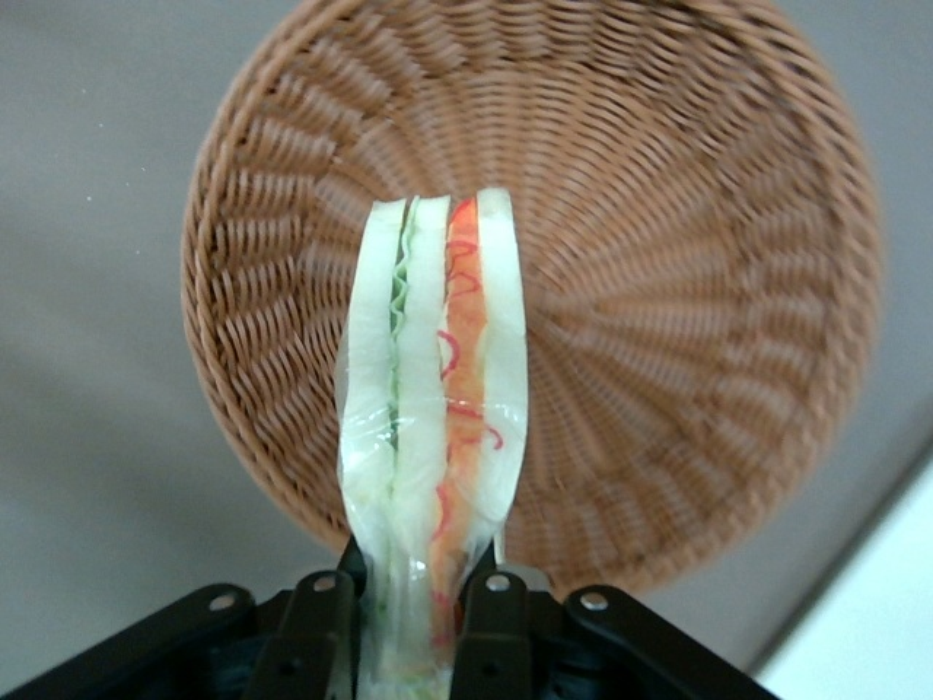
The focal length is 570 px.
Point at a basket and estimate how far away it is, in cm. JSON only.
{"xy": [671, 292], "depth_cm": 26.9}
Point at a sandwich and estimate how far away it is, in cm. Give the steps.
Position in the image: (435, 438)
Edges: (338, 446), (524, 443)
Apparent size = sqrt((524 - 338)^2 + (446 - 443)^2) = 186 px
Real size: about 4.6 cm
Distance = focal length * real size / apparent size = 570 * 4.6 / 186 = 14.1 cm
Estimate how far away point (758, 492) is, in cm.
24.8
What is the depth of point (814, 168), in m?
0.216
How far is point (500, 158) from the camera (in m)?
0.264
